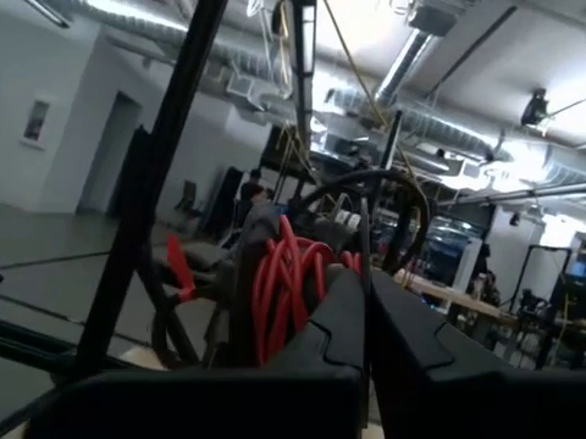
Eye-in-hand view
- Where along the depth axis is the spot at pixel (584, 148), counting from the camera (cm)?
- 401 cm
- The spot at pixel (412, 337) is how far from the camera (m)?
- 0.07 m
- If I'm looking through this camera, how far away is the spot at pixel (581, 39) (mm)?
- 2712 mm
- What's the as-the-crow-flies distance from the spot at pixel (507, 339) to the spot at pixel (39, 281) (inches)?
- 172 in
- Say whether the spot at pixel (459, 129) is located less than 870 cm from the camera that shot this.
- yes
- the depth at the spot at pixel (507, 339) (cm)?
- 399 cm
